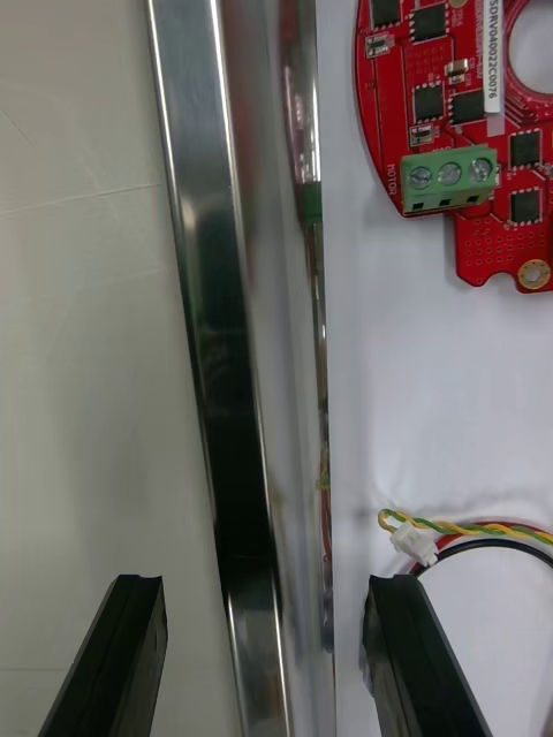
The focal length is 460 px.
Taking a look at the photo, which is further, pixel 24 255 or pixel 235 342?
pixel 24 255

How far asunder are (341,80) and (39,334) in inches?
3.44

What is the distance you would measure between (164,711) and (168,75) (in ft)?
0.558

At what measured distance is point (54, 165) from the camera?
3.86 inches

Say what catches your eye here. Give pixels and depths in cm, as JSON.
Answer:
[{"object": "desk", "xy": [81, 346], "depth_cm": 10.9}]

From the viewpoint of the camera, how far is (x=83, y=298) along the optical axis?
106 millimetres

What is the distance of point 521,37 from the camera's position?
3.32 inches

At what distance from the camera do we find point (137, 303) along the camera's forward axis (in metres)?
0.106

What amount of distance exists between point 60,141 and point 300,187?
5.3cm

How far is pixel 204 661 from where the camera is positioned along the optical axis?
0.135 metres

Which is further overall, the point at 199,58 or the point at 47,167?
the point at 47,167

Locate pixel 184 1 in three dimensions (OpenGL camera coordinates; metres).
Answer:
(-0.011, 0.049, -0.060)

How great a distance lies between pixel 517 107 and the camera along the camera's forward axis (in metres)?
0.085

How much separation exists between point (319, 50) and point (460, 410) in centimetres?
8.3

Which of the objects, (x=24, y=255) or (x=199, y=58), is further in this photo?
(x=24, y=255)

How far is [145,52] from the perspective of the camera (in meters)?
0.091

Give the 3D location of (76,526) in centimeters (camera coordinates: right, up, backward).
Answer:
(-5.2, -4.3, -12.4)

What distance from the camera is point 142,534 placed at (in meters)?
0.123
